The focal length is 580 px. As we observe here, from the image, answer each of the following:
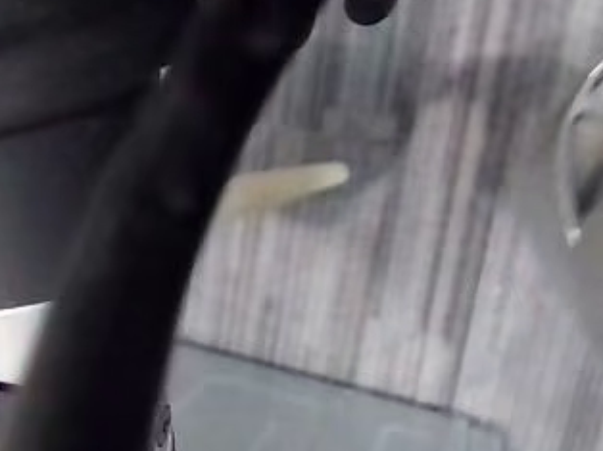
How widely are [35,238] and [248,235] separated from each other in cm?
61.4

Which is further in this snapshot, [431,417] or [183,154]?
[431,417]

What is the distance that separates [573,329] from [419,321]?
134 mm

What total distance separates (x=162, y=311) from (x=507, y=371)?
62.6cm

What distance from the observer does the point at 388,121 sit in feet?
2.005

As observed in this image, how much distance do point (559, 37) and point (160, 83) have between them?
1.887 ft

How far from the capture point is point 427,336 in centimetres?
64.8

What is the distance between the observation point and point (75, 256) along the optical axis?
0.197 ft

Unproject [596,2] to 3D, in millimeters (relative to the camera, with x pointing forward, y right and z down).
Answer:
(548, 251, -195)

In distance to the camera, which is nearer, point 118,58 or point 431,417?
point 118,58

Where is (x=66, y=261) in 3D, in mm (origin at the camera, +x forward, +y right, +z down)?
(61, -26, 4)

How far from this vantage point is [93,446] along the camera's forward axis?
0.179ft

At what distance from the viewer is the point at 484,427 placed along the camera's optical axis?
0.649 m

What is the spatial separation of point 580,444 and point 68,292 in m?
0.669

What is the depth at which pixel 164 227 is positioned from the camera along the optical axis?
61 millimetres

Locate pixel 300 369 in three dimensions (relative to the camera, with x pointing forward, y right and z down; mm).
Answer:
(691, -4, 163)

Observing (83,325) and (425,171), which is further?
(425,171)

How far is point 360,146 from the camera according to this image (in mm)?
624

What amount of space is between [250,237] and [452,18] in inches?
12.04

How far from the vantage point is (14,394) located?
0.065 metres

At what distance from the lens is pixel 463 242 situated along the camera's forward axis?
620 mm
